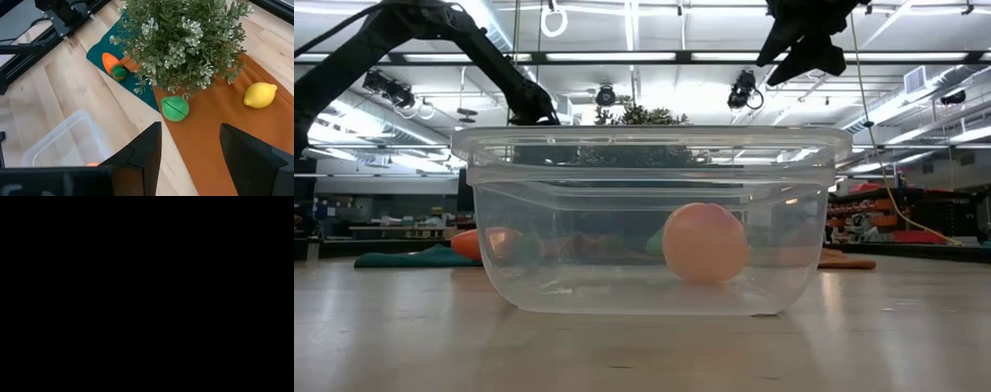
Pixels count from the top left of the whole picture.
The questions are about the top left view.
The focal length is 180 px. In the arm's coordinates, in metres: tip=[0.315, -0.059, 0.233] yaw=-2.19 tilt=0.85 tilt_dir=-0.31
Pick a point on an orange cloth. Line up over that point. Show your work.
Orange cloth: at (245, 119)
Where the gripper would land: (220, 165)
Offset right in the image ~ 0.051 m
Offset up in the image ~ 0.076 m
Image right, in the arm's axes = (cos(yaw), sin(yaw)) = (cos(-2.19), sin(-2.19)) = (-0.580, -0.814)
Image up, in the arm's axes = (-sin(yaw), cos(yaw)) = (0.814, -0.580)
Move = offset right * image right + offset up * image up = 0.051 * (-0.580, -0.814) + 0.076 * (0.814, -0.580) = (0.032, -0.086) m
Target = tip + move = (0.315, -0.059) + (0.032, -0.086) = (0.347, -0.145) m
Length of the move = sqrt(0.032**2 + (-0.086)**2) = 0.092 m
Lined up before the move (within 0.02 m)? 0.092 >= 0.02, so no
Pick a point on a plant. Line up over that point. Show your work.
Plant: at (183, 37)
Where the gripper would land: (220, 165)
Offset right in the image ~ -0.012 m
Offset up in the image ~ 0.123 m
Image right, in the arm's axes = (cos(yaw), sin(yaw)) = (cos(-2.19), sin(-2.19)) = (-0.580, -0.814)
Image up, in the arm's axes = (-sin(yaw), cos(yaw)) = (0.814, -0.580)
Move = offset right * image right + offset up * image up = -0.012 * (-0.580, -0.814) + 0.123 * (0.814, -0.580) = (0.107, -0.062) m
Target = tip + move = (0.315, -0.059) + (0.107, -0.062) = (0.422, -0.121) m
Length of the move = sqrt(0.107**2 + (-0.062)**2) = 0.124 m
Lined up before the move (within 0.02 m)? 0.124 >= 0.02, so no
